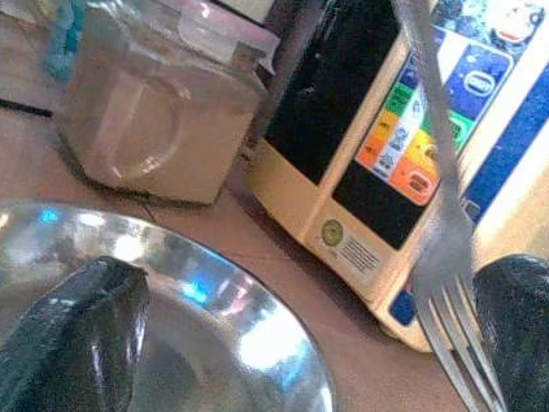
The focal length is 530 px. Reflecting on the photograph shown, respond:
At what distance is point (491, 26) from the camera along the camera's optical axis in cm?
31.5

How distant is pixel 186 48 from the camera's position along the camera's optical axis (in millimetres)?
330

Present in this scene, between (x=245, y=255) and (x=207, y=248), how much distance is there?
4.15 inches

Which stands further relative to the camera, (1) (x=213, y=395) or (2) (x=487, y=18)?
(2) (x=487, y=18)

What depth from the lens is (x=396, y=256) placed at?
0.336 m

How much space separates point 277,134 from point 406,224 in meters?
0.148

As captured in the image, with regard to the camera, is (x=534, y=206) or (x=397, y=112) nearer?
(x=534, y=206)

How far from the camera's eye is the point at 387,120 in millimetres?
356

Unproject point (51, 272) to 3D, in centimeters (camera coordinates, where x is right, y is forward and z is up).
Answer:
(-10.4, 24.1, -3.1)

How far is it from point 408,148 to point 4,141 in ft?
0.919

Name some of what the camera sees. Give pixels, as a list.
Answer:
- glass jar (157, 104)
- fork (448, 289)

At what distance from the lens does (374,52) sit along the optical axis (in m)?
0.373

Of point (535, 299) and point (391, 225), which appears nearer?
point (535, 299)

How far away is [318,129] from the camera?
399mm

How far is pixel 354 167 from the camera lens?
0.369m

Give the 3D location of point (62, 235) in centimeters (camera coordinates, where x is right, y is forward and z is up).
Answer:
(-10.2, 25.0, -1.5)

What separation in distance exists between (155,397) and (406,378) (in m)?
0.180

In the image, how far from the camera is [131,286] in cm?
8.9
